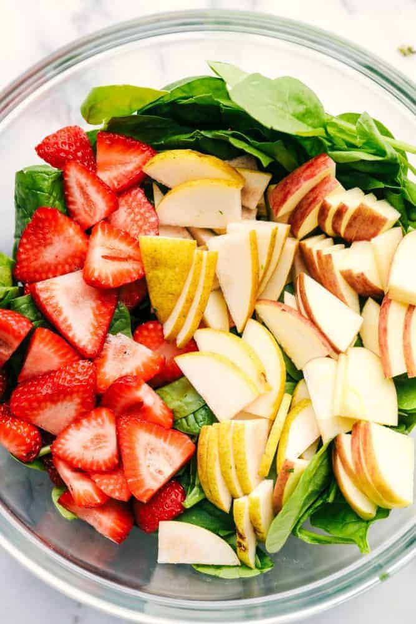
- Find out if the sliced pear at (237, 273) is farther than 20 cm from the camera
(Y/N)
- Y
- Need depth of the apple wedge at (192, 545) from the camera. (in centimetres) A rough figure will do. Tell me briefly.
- 52 cm or so.
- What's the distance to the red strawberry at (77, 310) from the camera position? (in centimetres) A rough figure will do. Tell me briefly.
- I'd say 53 cm.
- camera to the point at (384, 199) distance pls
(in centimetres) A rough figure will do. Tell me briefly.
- The depth is 54 cm.
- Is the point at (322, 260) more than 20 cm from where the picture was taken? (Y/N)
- Y
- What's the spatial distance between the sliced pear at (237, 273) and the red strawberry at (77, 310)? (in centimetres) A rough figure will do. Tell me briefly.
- Straight line: 8 cm.
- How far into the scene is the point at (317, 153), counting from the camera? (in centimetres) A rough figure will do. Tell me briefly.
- 53 cm or so.
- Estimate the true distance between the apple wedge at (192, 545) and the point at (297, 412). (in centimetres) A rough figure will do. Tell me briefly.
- ~8 cm
